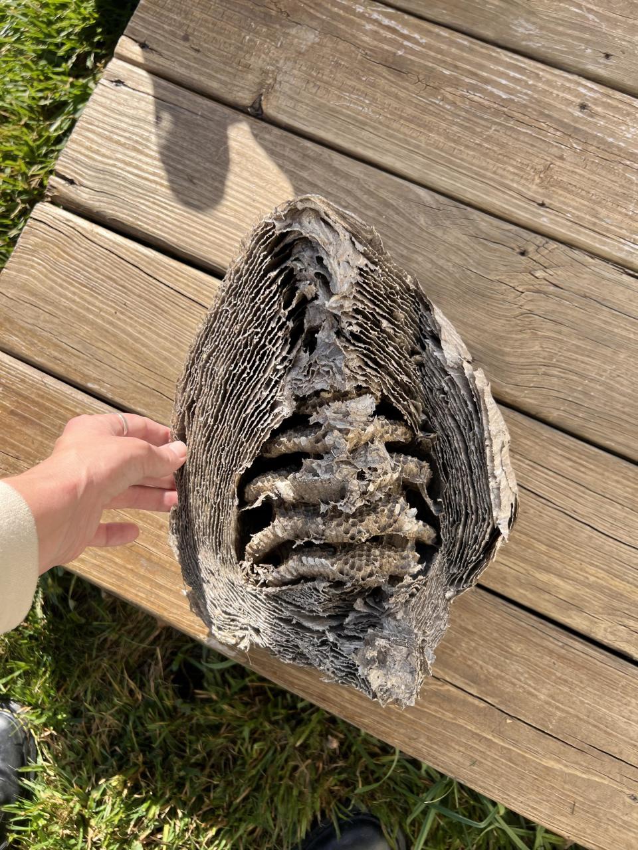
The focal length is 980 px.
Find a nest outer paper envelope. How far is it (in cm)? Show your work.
Pixel: (335, 459)
Edge pixels: (310, 196), (365, 692)
Apparent size = sqrt((365 - 310)^2 + (692 - 196)^2) = 499 px
Real size ≈ 35.0 cm
Distance = focal length * real size / apparent size = 980 * 35.0 / 499 = 68.7 cm
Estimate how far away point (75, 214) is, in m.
0.905
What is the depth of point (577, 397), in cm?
85.4
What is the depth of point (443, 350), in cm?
68.6
